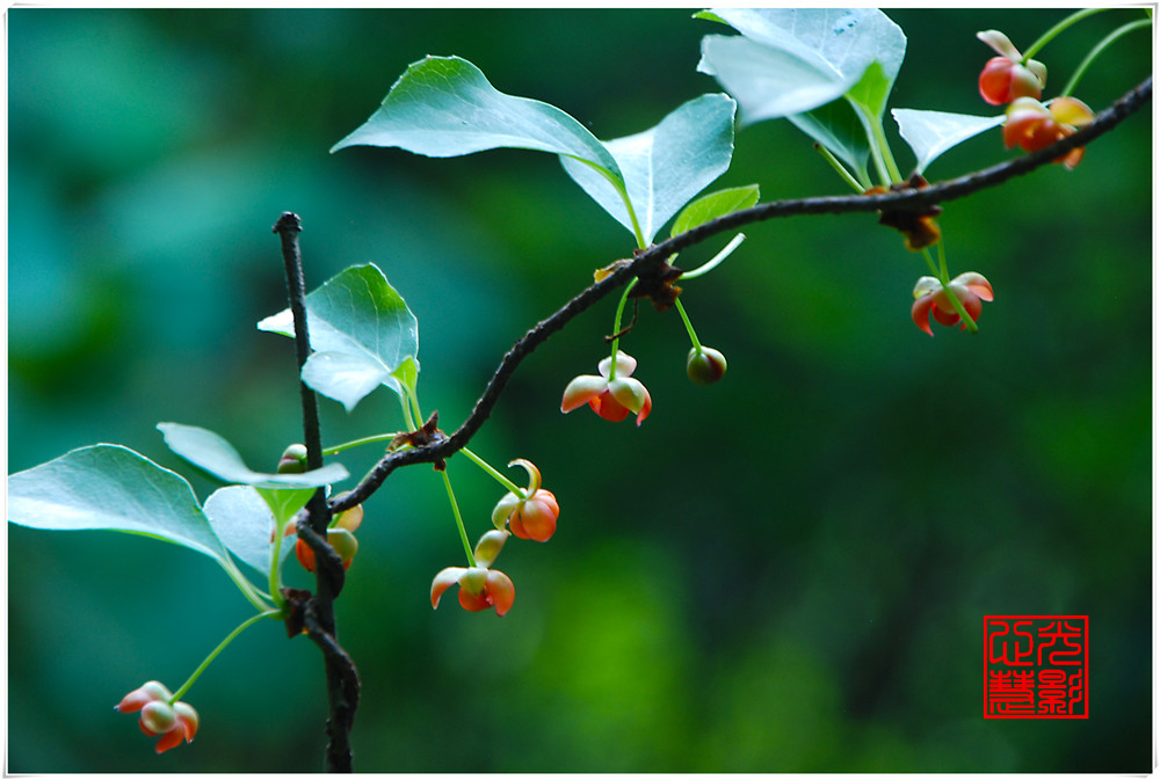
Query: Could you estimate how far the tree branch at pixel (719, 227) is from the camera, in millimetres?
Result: around 201 millimetres
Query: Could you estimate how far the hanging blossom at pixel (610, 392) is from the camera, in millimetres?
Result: around 237 millimetres
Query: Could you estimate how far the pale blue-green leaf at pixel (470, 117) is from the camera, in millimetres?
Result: around 222 millimetres
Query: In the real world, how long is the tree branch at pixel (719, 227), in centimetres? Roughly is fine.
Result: around 15 centimetres
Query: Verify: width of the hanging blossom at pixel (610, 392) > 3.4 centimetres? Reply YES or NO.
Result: NO
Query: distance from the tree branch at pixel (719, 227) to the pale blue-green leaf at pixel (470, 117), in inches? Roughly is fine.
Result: around 2 inches
